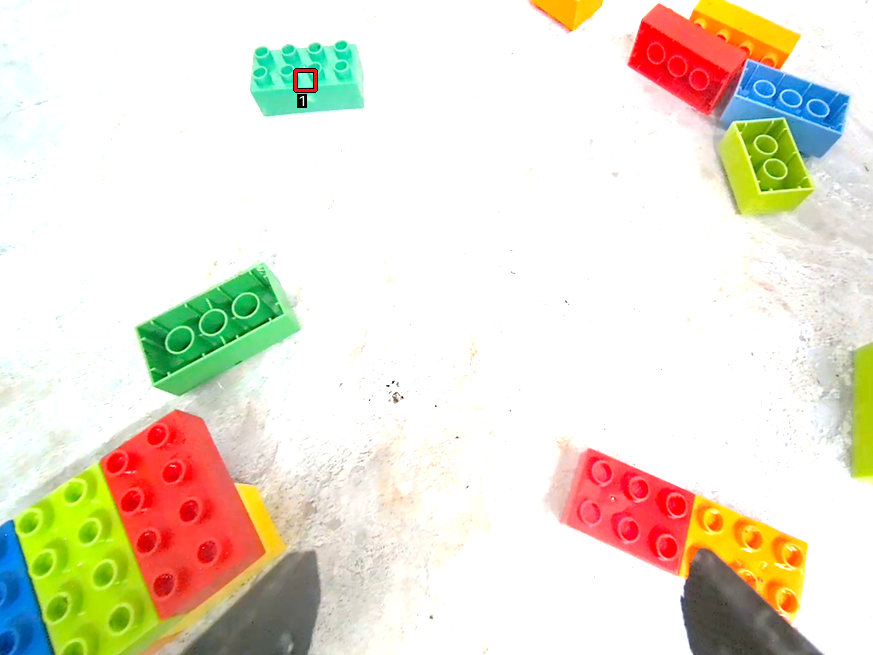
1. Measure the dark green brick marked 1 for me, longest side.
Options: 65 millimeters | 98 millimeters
65 millimeters
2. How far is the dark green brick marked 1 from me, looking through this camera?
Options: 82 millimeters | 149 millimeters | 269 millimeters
269 millimeters
